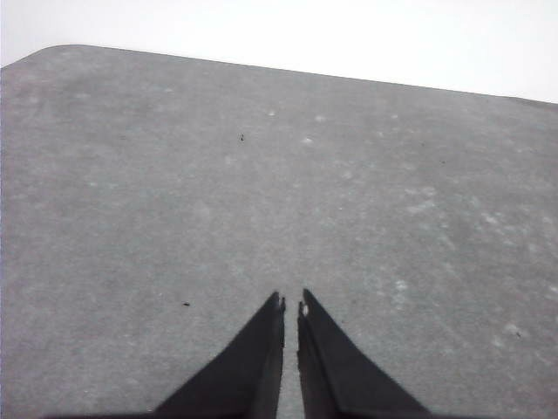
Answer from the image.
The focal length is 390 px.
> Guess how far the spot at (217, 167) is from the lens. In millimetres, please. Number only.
401
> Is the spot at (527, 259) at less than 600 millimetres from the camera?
yes
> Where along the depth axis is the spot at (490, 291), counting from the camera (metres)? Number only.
0.300
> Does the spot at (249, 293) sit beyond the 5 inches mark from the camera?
yes
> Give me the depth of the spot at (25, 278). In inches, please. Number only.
10.1
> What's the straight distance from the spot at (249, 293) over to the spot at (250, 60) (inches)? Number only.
20.7
